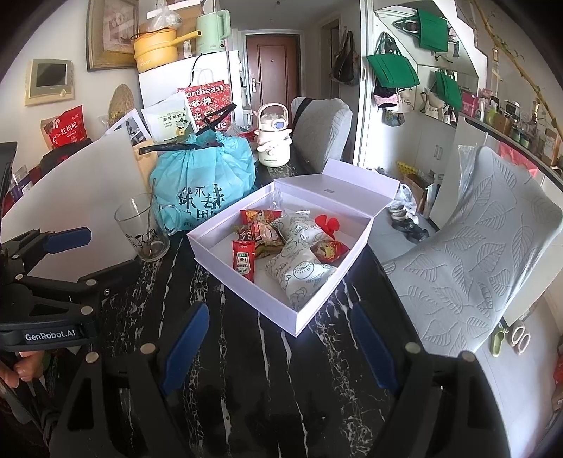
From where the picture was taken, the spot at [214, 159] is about 0.3 m away.
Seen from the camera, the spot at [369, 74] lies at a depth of 1.3 m.
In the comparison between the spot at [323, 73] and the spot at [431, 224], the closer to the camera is the spot at [431, 224].
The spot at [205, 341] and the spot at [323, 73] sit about 3.4 m from each other.
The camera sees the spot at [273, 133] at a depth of 0.6 m.
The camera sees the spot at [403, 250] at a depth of 1.4 m.
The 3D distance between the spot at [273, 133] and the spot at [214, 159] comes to 0.3 m.
